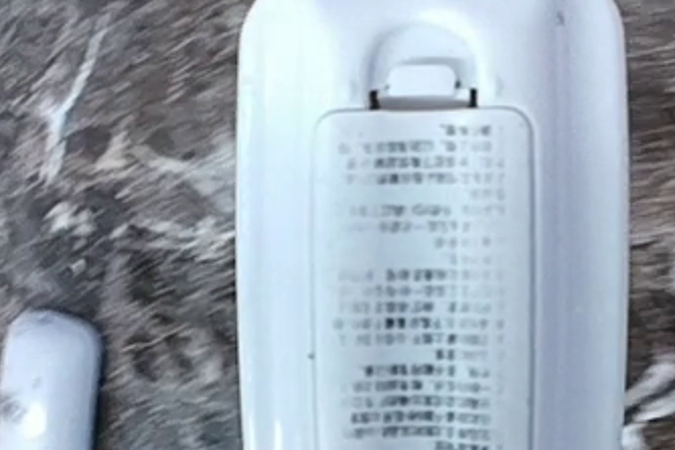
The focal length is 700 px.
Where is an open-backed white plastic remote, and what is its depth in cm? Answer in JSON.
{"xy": [434, 102], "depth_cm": 6.8}
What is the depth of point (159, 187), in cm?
22.6
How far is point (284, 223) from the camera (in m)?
0.072
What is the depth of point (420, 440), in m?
0.070
